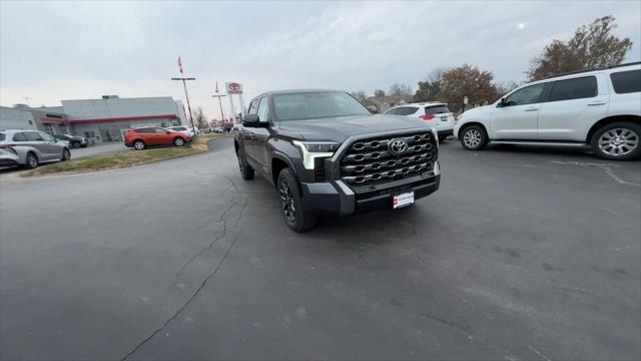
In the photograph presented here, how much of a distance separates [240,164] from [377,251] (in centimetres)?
493

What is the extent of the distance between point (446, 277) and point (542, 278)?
31.7 inches

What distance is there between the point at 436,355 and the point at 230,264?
2.12m

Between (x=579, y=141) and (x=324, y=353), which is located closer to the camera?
(x=324, y=353)

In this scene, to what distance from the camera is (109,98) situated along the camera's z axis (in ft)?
152

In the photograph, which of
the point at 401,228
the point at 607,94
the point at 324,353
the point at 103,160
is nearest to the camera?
the point at 324,353

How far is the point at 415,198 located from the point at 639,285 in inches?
73.8

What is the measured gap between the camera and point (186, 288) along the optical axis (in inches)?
102

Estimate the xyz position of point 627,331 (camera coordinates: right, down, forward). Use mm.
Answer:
(2043, 1003, 1793)

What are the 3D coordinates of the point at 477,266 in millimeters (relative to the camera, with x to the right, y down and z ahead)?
(1510, 825, 2596)

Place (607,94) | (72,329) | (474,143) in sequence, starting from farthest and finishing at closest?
(474,143), (607,94), (72,329)

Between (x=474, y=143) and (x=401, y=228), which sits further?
(x=474, y=143)

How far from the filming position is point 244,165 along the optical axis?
258 inches

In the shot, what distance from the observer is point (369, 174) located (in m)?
2.95

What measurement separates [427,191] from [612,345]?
187 cm

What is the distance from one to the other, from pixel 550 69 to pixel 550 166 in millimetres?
27781

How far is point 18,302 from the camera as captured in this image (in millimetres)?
2518

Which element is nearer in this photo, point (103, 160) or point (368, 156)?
point (368, 156)

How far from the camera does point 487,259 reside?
2697 millimetres

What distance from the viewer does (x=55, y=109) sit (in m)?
49.1

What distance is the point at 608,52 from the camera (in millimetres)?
23516

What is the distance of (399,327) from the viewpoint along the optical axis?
1.96 metres

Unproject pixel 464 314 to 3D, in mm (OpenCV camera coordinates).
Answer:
(1083, 1008, 2031)
